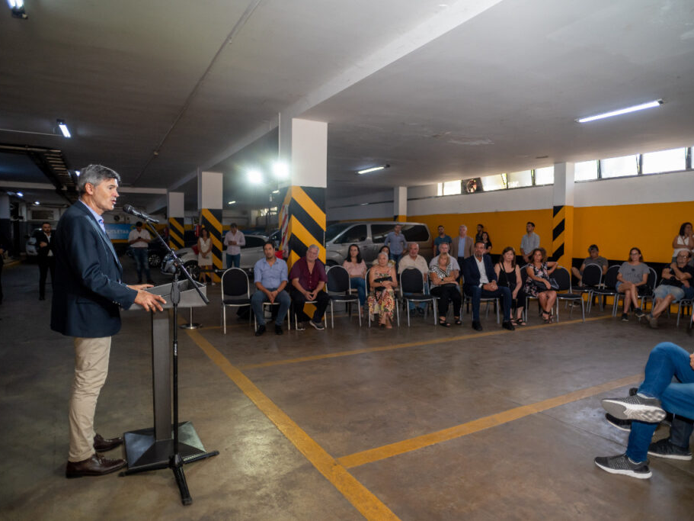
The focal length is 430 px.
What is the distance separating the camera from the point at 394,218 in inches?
606

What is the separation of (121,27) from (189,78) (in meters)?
1.24

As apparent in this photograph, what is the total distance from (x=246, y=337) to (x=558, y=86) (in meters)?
4.70

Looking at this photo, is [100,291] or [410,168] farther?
[410,168]

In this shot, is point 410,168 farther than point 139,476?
Yes

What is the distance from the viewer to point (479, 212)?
42.1 ft

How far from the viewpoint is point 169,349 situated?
2502 millimetres

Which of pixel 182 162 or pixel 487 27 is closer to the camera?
pixel 487 27

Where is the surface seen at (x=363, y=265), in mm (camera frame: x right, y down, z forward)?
(273, 74, 6922)

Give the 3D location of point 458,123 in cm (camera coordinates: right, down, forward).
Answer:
(167, -204, 639)

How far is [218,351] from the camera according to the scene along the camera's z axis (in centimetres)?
479

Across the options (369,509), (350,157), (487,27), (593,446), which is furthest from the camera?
(350,157)

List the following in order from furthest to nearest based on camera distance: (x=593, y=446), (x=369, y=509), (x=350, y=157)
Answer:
1. (x=350, y=157)
2. (x=593, y=446)
3. (x=369, y=509)

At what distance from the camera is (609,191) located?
937 cm

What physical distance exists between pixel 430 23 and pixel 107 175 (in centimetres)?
284

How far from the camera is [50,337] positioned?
208 inches

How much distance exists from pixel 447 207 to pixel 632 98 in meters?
8.89

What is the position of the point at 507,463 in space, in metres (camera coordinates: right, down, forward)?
(0.94, 1.18, 2.47)

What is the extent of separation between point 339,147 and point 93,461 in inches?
276

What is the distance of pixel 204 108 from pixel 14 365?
13.1 ft

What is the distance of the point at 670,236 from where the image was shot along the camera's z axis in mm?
8329

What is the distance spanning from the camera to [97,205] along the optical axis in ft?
7.80

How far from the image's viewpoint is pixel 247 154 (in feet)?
29.9
